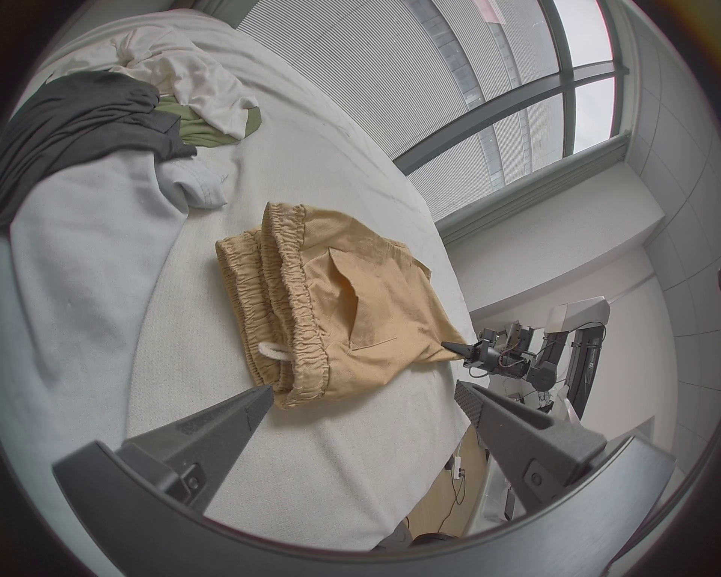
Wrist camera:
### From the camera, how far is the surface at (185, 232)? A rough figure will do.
13cm.

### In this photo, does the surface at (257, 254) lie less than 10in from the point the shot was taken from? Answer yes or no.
Yes.

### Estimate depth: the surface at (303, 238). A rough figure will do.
17cm.

